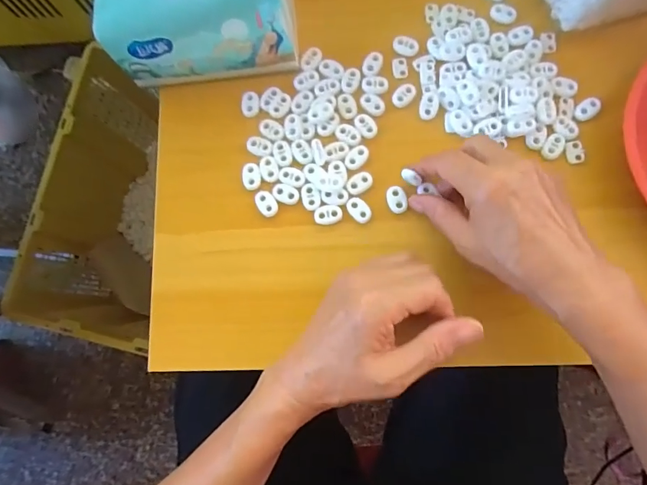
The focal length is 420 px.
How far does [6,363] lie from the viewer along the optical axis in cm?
82.2

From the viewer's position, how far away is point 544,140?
339 mm

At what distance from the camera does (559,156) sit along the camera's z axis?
340mm

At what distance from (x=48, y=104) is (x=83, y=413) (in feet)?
2.209

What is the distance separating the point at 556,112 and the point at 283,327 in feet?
0.945

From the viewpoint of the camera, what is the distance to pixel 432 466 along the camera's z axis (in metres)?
0.377

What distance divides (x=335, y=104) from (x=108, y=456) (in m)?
0.835

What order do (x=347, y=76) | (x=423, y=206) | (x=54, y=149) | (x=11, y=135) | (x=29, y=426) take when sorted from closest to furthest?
1. (x=423, y=206)
2. (x=347, y=76)
3. (x=54, y=149)
4. (x=29, y=426)
5. (x=11, y=135)

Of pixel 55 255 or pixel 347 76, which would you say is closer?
pixel 347 76

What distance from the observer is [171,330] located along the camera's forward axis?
34.1 centimetres

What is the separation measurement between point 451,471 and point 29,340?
2.870 feet

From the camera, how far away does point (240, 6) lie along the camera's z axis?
0.304 m

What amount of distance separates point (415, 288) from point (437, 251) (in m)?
0.085

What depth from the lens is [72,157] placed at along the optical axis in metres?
0.694

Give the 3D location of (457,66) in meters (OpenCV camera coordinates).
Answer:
(0.113, -0.148, 0.352)

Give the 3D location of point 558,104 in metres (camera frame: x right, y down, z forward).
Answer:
(0.195, -0.115, 0.347)

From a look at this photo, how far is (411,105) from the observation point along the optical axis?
35.2 cm

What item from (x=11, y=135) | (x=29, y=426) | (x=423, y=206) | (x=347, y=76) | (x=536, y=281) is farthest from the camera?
(x=11, y=135)

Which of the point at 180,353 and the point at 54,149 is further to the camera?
the point at 54,149

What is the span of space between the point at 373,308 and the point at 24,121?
3.219 ft

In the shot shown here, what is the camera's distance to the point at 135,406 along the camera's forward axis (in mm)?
845

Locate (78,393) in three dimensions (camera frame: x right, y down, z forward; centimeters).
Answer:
(-50.5, 31.2, 86.1)

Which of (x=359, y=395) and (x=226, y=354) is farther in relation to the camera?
(x=226, y=354)
